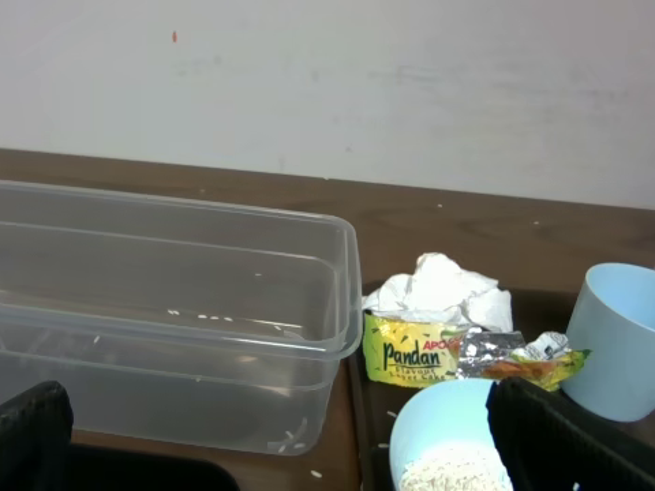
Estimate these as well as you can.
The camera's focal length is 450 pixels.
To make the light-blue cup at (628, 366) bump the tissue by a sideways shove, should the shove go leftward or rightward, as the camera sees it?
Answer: leftward
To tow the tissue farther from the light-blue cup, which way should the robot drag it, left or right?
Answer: left
